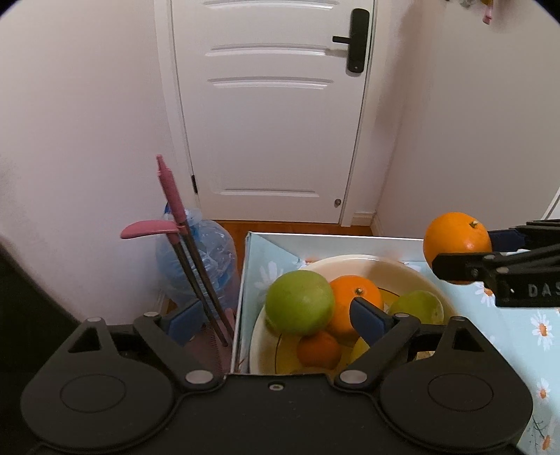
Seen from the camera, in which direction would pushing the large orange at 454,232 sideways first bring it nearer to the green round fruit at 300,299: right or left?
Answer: left
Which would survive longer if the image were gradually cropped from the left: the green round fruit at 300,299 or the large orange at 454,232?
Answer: the large orange
